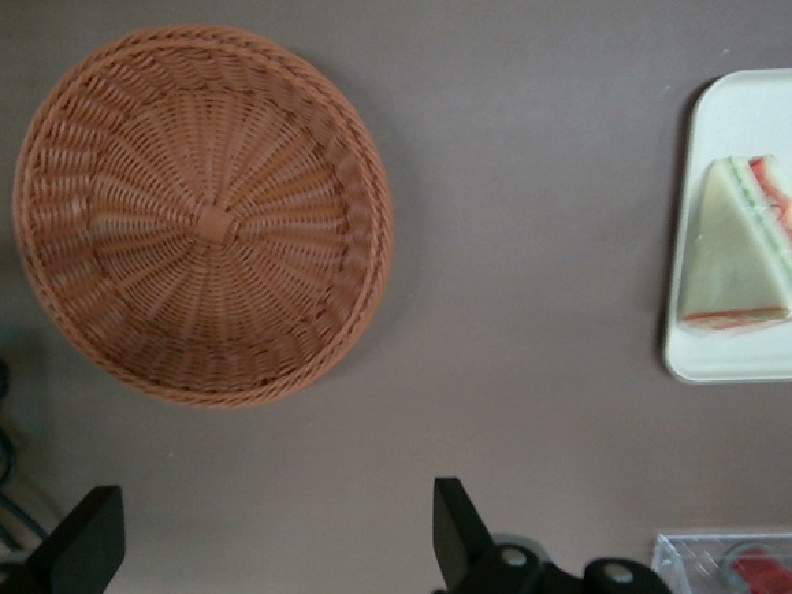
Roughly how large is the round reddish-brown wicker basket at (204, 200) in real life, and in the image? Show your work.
Physical size ≈ 29.1 cm
Edge pixels: (203, 26), (203, 405)
Apparent size = 405 − 26 = 379 px
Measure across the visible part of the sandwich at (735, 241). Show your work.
Physical size ≈ 14.3 cm
Edge pixels: (735, 158), (735, 327)
Apparent size = 327 − 158 = 169 px
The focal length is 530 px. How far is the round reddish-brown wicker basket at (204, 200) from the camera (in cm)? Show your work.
Depth = focal length × physical size / apparent size = 530 × 29.1 / 379 = 40.7 cm
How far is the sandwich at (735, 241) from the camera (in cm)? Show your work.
Depth = focal length × physical size / apparent size = 530 × 14.3 / 169 = 44.8 cm
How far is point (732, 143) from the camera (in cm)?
44.0
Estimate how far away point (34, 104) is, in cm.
43.6
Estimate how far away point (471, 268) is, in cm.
46.8
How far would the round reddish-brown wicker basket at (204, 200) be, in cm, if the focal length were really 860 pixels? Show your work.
Depth = focal length × physical size / apparent size = 860 × 29.1 / 379 = 66.0 cm
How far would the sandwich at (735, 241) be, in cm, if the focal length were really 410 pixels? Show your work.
Depth = focal length × physical size / apparent size = 410 × 14.3 / 169 = 34.7 cm
